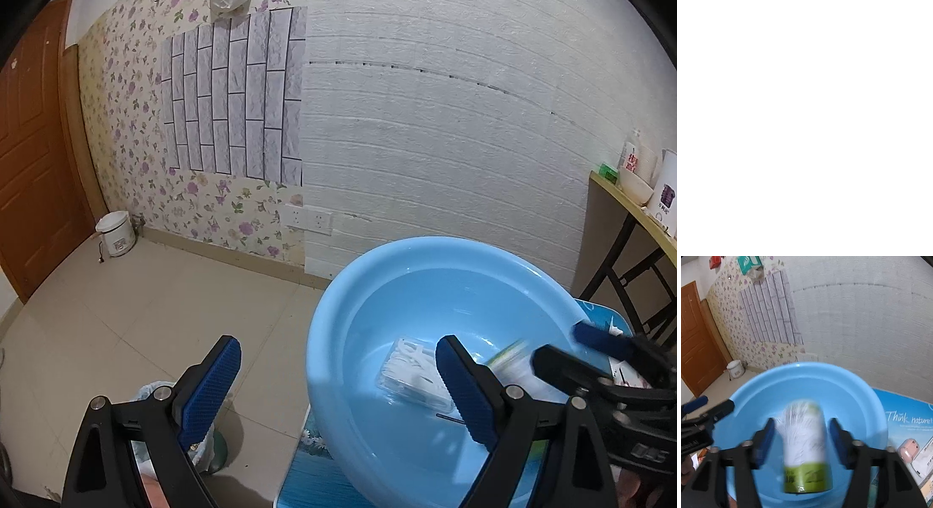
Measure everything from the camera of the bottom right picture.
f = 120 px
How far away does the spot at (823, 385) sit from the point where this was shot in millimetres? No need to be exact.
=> 227 mm from the camera.
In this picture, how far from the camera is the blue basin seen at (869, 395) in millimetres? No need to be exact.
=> 148 mm, roughly.
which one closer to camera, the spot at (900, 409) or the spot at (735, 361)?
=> The spot at (900, 409).
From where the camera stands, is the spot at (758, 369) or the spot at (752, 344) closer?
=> The spot at (752, 344) is the nearer one.
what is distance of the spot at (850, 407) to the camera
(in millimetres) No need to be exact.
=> Around 183 mm.
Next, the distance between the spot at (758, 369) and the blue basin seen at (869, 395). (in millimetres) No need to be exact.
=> Looks like 1534 mm.
